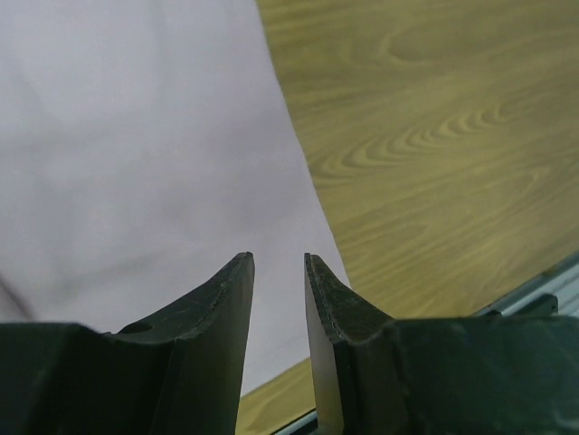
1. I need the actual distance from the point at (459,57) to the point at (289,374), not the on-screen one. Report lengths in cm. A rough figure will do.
29 cm
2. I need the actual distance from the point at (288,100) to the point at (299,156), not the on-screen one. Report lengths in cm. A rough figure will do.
4 cm
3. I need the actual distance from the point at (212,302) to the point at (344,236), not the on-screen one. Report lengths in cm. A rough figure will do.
19 cm
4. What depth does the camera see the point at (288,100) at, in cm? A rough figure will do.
23 cm
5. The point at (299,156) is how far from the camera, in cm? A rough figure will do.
24 cm
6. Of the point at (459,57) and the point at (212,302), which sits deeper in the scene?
the point at (459,57)
